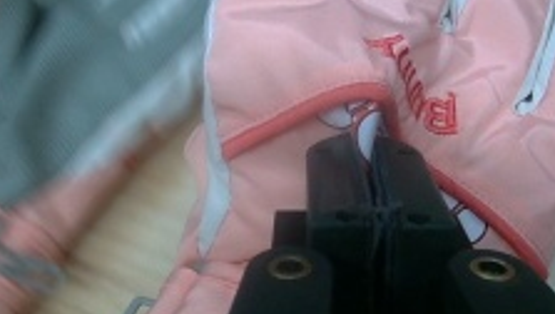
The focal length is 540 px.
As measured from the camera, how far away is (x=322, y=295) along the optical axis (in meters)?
0.067

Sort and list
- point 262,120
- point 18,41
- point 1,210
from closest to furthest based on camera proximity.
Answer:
point 262,120 → point 1,210 → point 18,41

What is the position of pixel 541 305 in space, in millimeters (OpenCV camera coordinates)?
(31, 17, 62)

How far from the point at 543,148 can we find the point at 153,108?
0.415ft

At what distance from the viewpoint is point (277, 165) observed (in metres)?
0.121

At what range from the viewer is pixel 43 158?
6.97 inches

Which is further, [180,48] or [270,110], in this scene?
[180,48]

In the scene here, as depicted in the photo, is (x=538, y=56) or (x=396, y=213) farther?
(x=538, y=56)

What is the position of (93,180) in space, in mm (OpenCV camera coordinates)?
(-61, 8, 182)

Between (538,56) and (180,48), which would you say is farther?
(180,48)

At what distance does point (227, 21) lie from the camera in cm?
12.8

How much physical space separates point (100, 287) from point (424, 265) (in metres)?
0.134

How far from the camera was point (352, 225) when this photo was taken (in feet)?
0.255

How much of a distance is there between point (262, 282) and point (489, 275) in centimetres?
3.0

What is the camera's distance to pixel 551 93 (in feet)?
0.414

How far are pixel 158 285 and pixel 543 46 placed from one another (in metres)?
0.135

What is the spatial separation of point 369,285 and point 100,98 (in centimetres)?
13.9

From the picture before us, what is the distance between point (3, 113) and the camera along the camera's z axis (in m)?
0.180

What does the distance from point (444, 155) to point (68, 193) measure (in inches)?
4.69

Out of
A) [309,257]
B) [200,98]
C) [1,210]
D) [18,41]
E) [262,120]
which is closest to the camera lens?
[309,257]

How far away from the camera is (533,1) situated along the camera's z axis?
5.57 inches

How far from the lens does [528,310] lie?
0.061 meters

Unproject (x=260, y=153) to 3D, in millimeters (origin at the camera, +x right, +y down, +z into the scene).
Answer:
(-4, -1, 121)
